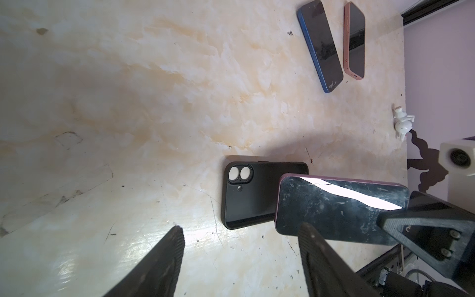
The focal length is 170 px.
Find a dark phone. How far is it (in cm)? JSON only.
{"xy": [344, 219], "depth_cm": 19.0}
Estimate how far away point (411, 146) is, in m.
0.589
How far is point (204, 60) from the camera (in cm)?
19.0
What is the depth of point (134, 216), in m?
0.150
